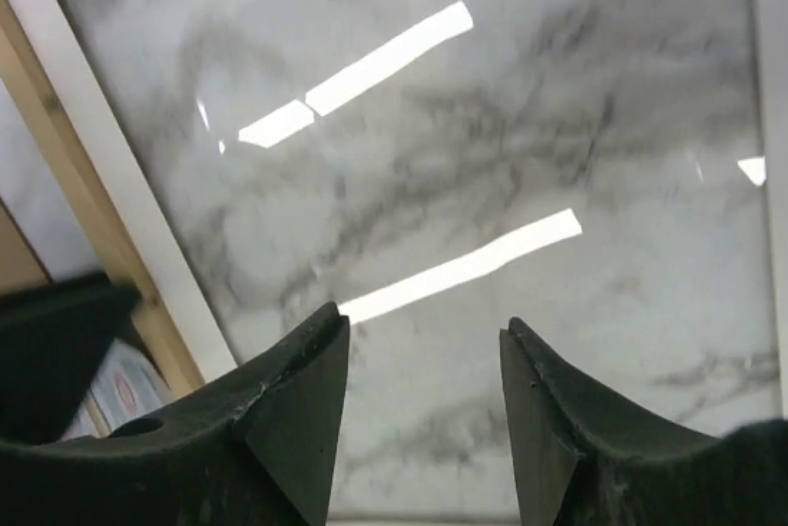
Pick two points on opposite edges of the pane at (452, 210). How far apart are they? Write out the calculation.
Actual span ≈ 25.8 cm
Edges: (174, 230), (762, 188)
Span in the image = √((762 - 174)² + (230 - 188)²) = 589 px
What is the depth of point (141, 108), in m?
0.251
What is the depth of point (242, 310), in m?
0.287
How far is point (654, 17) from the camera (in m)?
0.185
